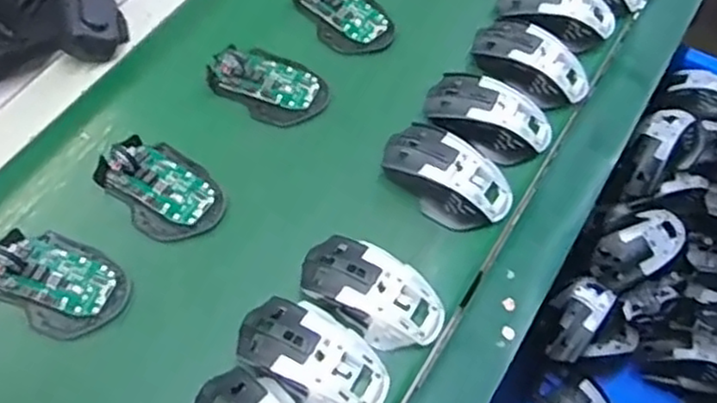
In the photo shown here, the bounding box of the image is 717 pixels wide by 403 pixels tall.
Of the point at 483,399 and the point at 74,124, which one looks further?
the point at 74,124

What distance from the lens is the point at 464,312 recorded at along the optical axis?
21.19 inches

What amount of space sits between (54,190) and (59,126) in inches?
2.75

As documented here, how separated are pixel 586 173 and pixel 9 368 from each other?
507 mm

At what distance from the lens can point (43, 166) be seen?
599 mm

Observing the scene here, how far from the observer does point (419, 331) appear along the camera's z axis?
0.510 metres

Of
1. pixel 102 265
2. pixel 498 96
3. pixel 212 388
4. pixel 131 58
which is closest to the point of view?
pixel 212 388

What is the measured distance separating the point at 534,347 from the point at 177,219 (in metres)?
0.408

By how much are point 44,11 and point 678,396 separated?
2.520ft

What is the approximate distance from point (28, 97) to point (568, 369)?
0.610m

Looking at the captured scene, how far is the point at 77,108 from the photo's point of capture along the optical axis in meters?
0.632

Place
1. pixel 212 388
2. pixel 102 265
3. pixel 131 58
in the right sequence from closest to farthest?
1. pixel 212 388
2. pixel 102 265
3. pixel 131 58

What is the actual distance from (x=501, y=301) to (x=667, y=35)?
350 millimetres

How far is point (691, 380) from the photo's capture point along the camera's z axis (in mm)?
716

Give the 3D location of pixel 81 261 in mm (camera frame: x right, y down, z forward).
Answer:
(-223, 48, 542)

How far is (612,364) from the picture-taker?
73.5 cm

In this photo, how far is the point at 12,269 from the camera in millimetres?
527

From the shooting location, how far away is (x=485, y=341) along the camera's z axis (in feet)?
1.722

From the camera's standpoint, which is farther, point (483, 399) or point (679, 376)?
point (679, 376)

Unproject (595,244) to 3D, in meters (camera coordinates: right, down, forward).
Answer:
(0.259, 0.047, 0.736)

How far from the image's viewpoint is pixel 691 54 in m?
0.804

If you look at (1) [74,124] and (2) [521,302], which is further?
(1) [74,124]

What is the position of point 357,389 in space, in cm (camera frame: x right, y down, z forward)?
(-0.1, 13.8, 49.4)
